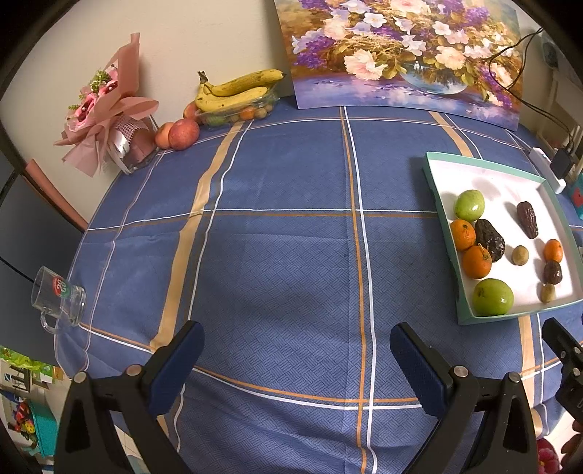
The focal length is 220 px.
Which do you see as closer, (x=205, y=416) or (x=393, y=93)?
(x=205, y=416)

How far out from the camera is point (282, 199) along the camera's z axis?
0.287 m

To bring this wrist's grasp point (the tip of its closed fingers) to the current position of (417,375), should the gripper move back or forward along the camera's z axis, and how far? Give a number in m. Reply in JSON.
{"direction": "back", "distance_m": 0.057}

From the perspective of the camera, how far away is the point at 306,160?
31.4 cm

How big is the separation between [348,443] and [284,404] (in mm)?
72

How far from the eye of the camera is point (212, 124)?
0.432 m

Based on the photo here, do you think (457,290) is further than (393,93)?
No

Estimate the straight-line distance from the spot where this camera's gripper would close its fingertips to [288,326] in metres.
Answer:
0.086

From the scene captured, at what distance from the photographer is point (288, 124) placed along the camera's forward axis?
379mm

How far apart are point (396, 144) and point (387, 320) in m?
0.273

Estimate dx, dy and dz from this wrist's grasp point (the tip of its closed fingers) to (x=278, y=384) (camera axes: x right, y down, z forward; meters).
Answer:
(-0.015, 0.084, 0.053)

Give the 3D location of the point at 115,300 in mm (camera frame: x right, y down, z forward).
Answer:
(-283, 69, 264)

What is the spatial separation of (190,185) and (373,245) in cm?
31.0

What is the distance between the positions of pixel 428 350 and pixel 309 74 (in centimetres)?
49.0

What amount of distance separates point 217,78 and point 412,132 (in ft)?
1.505

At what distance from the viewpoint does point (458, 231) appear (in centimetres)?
19.2

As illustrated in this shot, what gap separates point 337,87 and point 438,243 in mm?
368

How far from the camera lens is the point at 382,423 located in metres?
0.148

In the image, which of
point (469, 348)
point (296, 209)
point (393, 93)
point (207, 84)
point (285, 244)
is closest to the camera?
point (469, 348)

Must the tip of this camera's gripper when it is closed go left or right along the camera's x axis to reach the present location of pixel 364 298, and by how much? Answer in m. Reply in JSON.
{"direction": "right", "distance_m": 0.069}

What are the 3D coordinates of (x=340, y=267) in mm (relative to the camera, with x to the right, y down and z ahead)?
(47, 12, 229)

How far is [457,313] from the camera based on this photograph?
0.177 metres

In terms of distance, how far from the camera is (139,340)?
22.6cm

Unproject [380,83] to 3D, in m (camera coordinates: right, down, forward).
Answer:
(0.176, -0.355, 0.334)

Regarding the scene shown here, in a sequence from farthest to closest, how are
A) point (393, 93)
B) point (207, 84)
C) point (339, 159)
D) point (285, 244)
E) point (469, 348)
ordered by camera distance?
point (207, 84)
point (393, 93)
point (339, 159)
point (285, 244)
point (469, 348)

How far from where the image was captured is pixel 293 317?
213 mm

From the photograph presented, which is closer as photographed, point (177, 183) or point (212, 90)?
point (177, 183)
